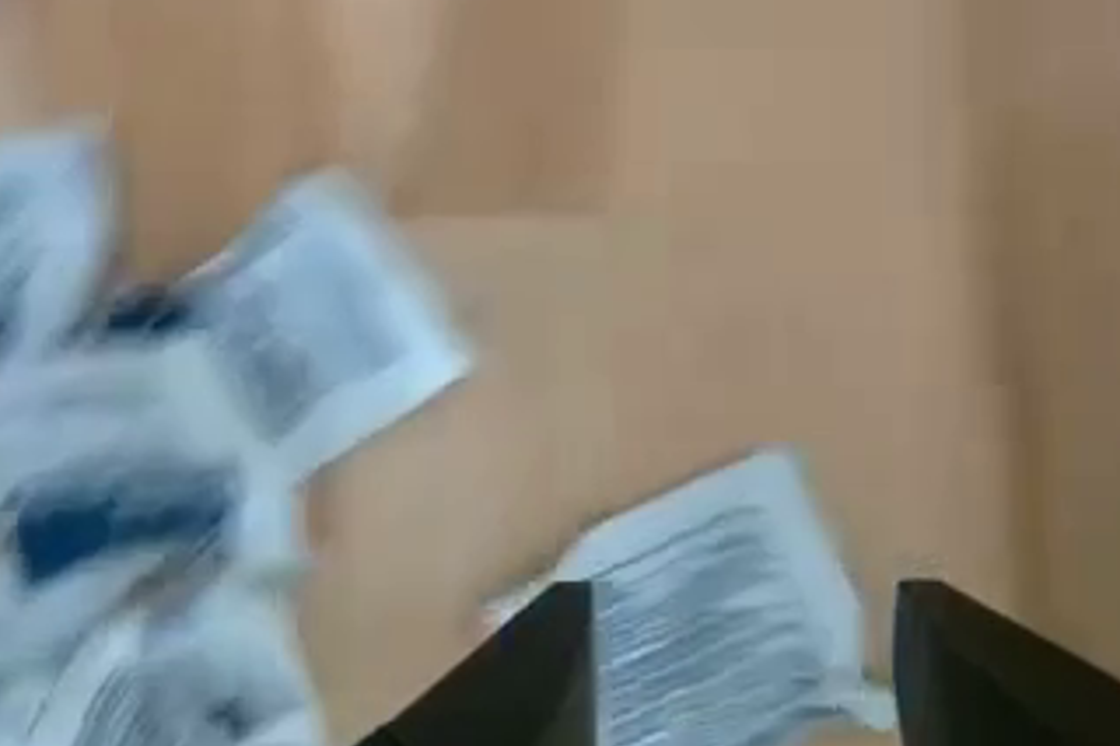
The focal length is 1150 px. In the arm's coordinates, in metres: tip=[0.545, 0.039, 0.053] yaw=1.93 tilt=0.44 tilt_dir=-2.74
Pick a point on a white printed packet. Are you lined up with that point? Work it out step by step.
White printed packet: at (726, 642)
Going straight down, the gripper lands at: (738, 617)
Gap right in the picture ≈ -0.001 m
Gap up in the picture ≈ -0.004 m
Picture right, in the arm's axes = (cos(yaw), sin(yaw)) = (cos(1.93), sin(1.93)) = (-0.352, 0.936)
Picture up, in the arm's axes = (-sin(yaw), cos(yaw)) = (-0.936, -0.352)
Move = gap right × picture right + gap up × picture up = -0.001 × (-0.352, 0.936) + (-0.004) × (-0.936, -0.352) = (0.004, 0.000) m
New position = tip + move = (0.545, 0.039) + (0.004, 0.000) = (0.549, 0.039) m
Distance to move = √(0.004² + 0.000²) = 0.004 m
Lined up (within 0.02 m)? 0.004 < 0.02, so yes
